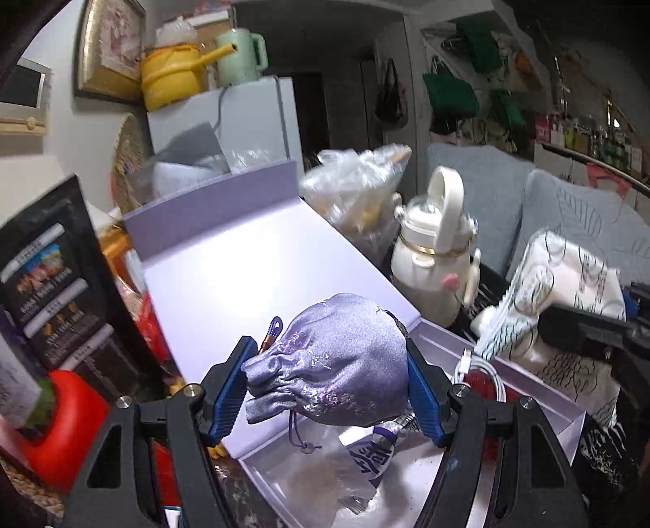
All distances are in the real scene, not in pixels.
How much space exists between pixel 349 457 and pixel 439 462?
0.285 feet

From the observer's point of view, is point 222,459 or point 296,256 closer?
point 222,459

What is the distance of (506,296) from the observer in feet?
0.308

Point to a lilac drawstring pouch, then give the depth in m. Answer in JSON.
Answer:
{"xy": [336, 361], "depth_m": 0.084}

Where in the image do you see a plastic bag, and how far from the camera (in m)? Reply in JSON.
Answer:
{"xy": [353, 190], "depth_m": 0.305}

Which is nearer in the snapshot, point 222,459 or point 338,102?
point 222,459

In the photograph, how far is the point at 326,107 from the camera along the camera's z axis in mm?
3060

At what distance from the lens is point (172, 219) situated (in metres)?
0.229

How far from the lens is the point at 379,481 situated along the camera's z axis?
0.139m

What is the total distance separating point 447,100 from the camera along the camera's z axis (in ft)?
4.088

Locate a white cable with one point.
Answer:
(487,373)

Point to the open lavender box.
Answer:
(544,398)

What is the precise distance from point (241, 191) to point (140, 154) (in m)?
0.426

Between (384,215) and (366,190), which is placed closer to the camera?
(366,190)

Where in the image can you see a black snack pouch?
(44,284)

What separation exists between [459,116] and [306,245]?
187.1cm

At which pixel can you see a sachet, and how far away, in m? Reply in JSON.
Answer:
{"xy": [374, 451], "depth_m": 0.146}

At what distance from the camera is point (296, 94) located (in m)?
2.858

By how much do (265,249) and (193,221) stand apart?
0.089 m

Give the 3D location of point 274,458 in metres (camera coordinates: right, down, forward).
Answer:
(-0.041, 0.153, 0.164)

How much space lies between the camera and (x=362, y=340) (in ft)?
0.298

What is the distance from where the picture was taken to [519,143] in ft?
5.114

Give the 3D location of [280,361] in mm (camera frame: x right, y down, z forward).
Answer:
(-16, 32, 88)
